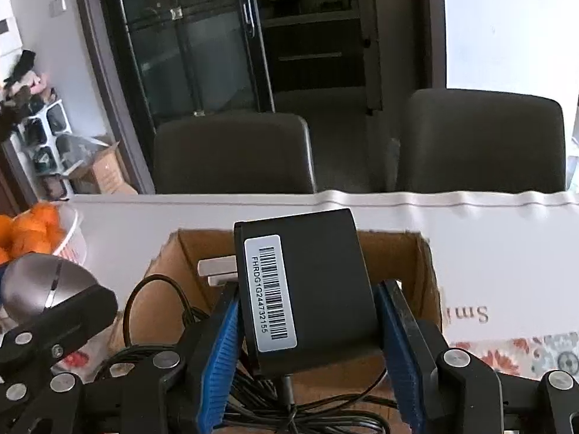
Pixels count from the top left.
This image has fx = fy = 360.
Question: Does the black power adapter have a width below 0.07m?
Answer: Yes.

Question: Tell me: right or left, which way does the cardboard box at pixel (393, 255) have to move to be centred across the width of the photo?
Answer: Left.

